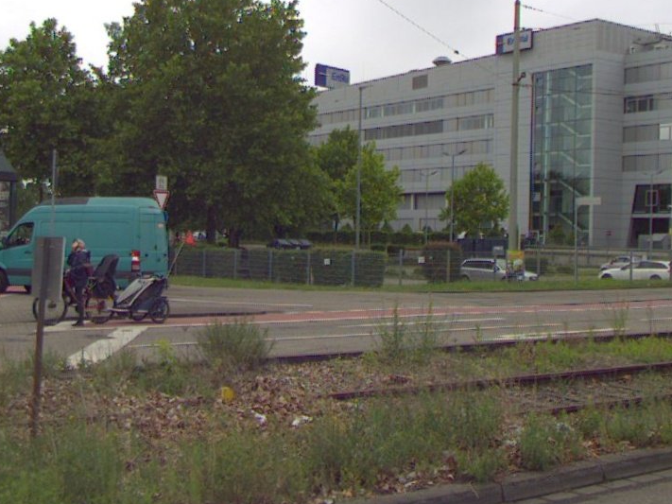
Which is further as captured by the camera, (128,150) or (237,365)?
(128,150)

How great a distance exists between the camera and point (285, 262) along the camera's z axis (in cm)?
3819

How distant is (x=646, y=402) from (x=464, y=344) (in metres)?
5.55

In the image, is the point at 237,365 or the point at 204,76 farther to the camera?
the point at 204,76

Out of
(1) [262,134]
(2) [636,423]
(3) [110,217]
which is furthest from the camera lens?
(1) [262,134]

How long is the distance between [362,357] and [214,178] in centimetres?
3398

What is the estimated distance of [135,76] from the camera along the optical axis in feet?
152

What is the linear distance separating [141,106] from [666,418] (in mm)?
39584

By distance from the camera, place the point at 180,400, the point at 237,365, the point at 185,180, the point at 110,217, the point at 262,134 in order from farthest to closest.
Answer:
the point at 185,180, the point at 262,134, the point at 110,217, the point at 237,365, the point at 180,400

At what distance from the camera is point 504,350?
1340 centimetres

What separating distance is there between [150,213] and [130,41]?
83.9 feet

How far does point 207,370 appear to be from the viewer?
912 cm

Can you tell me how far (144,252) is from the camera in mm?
25398

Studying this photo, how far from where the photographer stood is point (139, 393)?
8479 millimetres

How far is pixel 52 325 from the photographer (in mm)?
15524

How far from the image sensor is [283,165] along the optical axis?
47.2 m

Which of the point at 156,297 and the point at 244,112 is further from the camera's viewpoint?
the point at 244,112

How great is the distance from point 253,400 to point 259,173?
37.2m

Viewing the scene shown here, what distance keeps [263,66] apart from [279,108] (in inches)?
171

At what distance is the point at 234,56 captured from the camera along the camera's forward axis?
45719mm

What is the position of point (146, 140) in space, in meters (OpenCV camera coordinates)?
(-11.02, -6.21, 52.81)

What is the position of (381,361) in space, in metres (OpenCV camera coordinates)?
(0.50, 1.25, 11.34)

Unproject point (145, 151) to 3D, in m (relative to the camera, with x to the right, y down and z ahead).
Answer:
(-9.44, -4.76, 44.97)
